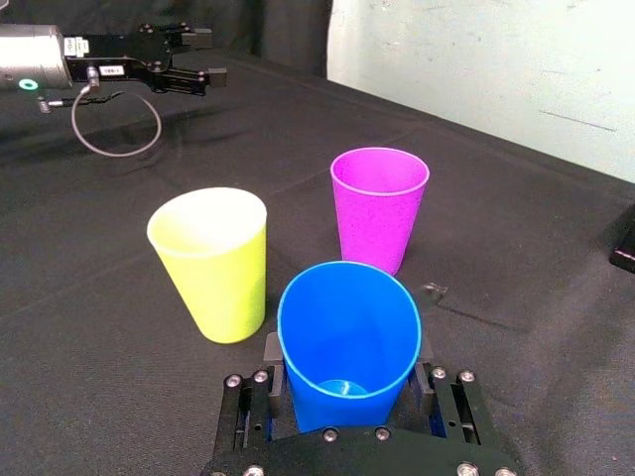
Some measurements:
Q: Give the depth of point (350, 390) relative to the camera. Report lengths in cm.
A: approximately 21.1cm
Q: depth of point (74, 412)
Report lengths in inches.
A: approximately 8.3in
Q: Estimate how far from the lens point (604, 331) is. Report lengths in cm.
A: approximately 25.0cm
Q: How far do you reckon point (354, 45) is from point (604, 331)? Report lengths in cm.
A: approximately 88.8cm
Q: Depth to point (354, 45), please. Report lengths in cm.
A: approximately 94.6cm
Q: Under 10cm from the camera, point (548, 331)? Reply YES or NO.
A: NO
